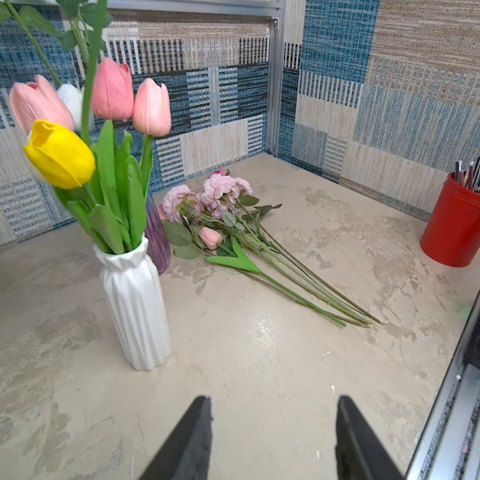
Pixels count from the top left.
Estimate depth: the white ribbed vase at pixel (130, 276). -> approx. 31.6 cm
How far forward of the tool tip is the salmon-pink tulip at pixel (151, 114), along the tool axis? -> approx. 21.8 cm
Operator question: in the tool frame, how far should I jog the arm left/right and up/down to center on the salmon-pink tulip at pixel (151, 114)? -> 10.8 cm to the left / 6.2 cm up
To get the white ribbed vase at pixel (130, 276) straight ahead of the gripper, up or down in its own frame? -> down
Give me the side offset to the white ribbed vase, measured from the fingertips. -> 15.3 cm to the left
